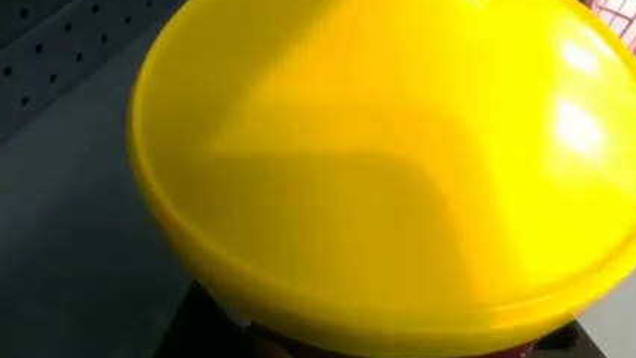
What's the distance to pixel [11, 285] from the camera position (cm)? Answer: About 26.0cm from the camera.
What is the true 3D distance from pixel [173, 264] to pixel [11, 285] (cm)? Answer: Just about 8.6cm.
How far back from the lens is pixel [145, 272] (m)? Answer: Looks like 0.269m.
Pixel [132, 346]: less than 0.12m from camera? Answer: Nope
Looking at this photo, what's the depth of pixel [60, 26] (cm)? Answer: It's 33.7cm away.
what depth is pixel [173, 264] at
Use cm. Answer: Approximately 27.3cm.
